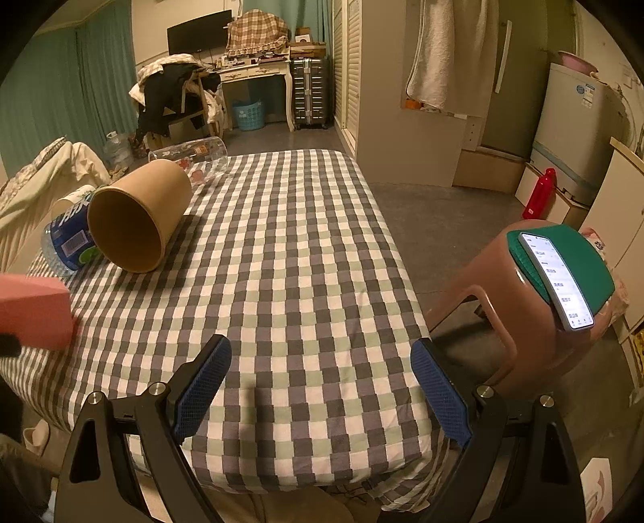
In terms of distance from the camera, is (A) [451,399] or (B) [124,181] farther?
(B) [124,181]

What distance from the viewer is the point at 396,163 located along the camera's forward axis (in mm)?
1198

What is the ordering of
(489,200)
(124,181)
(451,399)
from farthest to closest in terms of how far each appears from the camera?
(489,200), (124,181), (451,399)

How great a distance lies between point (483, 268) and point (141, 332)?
0.42 metres

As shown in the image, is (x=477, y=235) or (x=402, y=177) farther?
(x=402, y=177)

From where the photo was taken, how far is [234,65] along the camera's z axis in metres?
1.56

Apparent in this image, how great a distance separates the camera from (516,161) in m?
1.15

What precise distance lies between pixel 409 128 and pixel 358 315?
1228 millimetres

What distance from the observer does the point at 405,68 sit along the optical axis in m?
0.81

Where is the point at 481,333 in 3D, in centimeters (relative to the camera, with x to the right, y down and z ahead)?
(51.9, 20.7, 67.1)

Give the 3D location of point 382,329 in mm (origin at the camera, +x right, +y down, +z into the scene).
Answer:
(38, 37, 150)

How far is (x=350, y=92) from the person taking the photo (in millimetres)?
1324

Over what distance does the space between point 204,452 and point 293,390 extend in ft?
0.21

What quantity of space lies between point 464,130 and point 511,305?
1233mm

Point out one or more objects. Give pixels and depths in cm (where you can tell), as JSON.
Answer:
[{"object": "brown stool", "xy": [503, 301], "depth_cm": 26.8}, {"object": "table", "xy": [301, 261], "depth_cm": 19.1}, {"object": "clear glass", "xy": [192, 154]}, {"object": "phone", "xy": [557, 282]}]

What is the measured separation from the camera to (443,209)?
1159 millimetres

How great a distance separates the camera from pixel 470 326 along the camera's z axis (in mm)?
693

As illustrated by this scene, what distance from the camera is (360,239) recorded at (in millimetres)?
206
